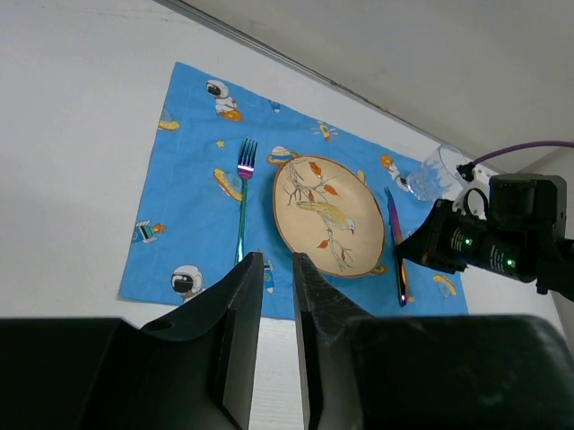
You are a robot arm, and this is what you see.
left/right distance from the fingertips to the fork
Give it in cm. Tell me briefly.
Around 5.4 centimeters to the left.
Can you tell which is nearer the fingertips, the blue cartoon-print placemat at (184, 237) or the tan plate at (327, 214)? Answer in a sentence.
That's the blue cartoon-print placemat.
How far is the fork in front of your fingers, counting only the direction they point, in cm? Tell me briefly.
Still 29.0 centimeters.
